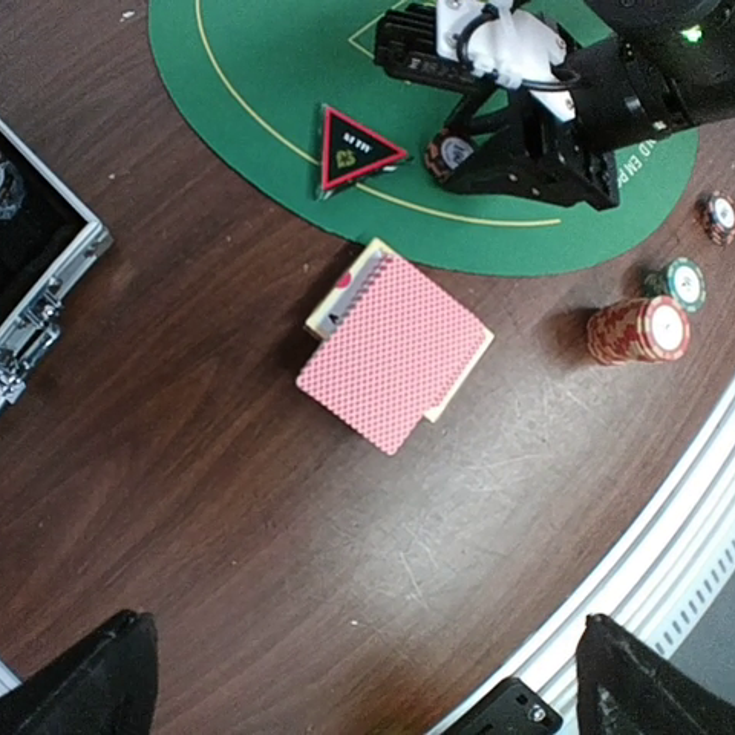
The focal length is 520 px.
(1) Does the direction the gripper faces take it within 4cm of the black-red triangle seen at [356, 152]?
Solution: no
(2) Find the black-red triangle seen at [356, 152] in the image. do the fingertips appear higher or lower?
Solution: lower
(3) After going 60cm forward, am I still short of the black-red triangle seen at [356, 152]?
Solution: no
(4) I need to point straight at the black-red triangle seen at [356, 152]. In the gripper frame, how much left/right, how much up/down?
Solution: left: 0.5cm; up: 9.4cm
